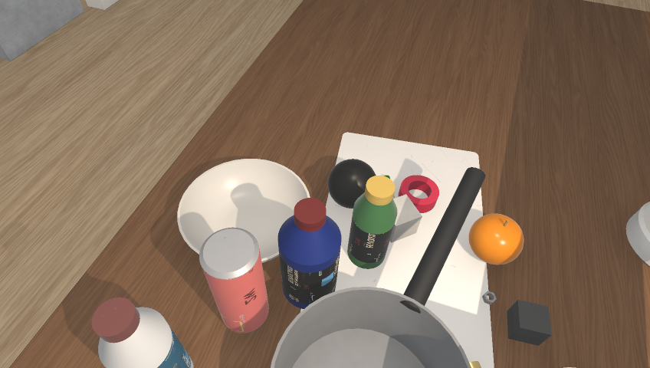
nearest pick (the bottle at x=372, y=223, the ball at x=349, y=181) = bottle
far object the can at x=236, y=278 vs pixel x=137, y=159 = pixel x=137, y=159
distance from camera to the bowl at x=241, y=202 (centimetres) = 56.0
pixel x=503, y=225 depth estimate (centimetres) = 48.6
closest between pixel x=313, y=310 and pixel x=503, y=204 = pixel x=313, y=310
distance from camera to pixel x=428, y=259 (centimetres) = 40.2
